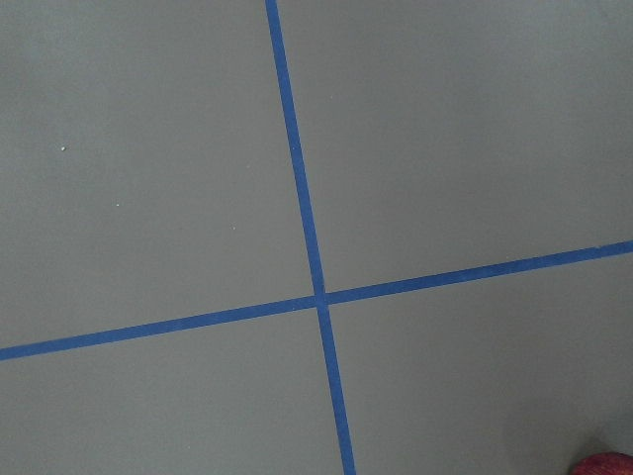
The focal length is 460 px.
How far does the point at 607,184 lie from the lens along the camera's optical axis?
384mm

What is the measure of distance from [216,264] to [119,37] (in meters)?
0.222

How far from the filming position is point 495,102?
15.43 inches

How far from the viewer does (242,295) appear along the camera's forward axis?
0.392m

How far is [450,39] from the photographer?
0.396 meters

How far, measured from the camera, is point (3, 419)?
395 millimetres

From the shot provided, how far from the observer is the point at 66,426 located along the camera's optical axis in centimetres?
39.2

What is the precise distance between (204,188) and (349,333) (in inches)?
6.95

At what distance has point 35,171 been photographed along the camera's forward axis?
1.331 ft

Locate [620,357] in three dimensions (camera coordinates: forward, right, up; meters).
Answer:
(0.376, 0.250, -0.097)

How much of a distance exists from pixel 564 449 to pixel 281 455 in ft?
0.763

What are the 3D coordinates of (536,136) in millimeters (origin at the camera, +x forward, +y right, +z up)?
(389, 187, 88)

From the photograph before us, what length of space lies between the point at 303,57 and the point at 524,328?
0.297 metres

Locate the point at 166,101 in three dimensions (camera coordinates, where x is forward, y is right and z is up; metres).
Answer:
(0.404, -0.132, 0.122)

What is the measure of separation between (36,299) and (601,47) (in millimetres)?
534

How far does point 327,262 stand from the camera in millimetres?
391

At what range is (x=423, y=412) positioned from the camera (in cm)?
38.1

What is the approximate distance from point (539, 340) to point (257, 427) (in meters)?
0.246
